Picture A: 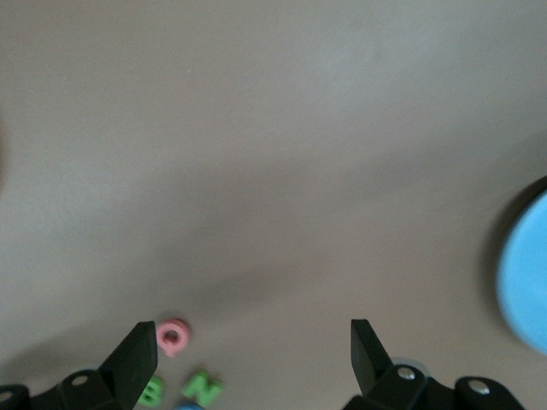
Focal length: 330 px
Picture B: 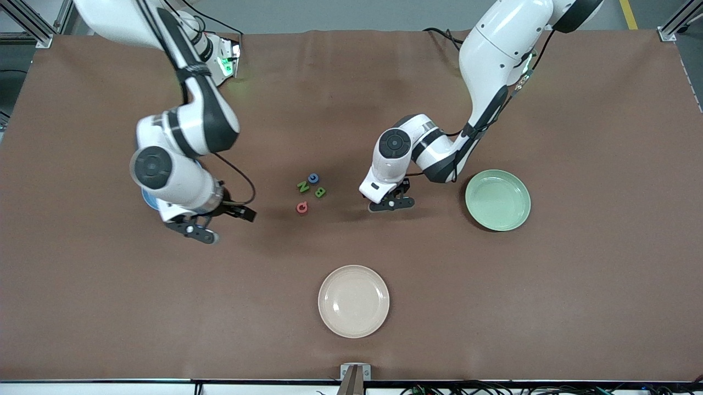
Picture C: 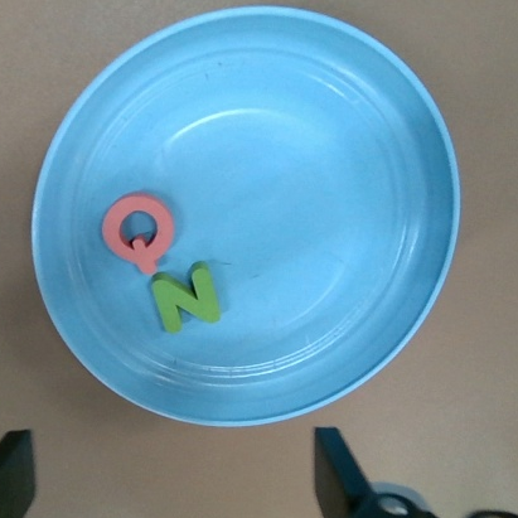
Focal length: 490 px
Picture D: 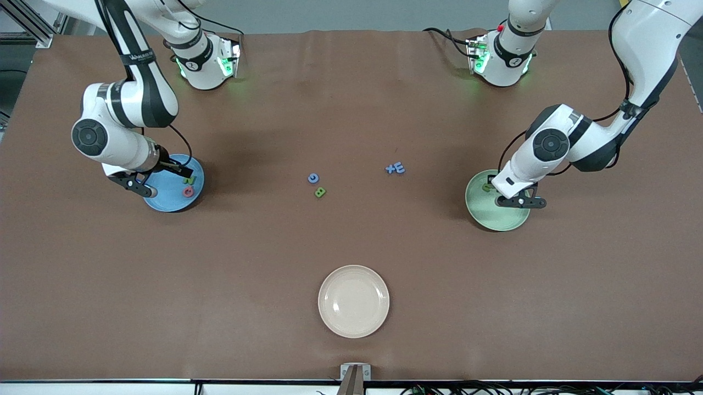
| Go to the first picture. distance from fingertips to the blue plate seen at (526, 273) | 29 centimeters |
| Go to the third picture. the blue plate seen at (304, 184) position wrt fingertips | Right by 6 centimeters, then up by 9 centimeters, then forward by 8 centimeters |
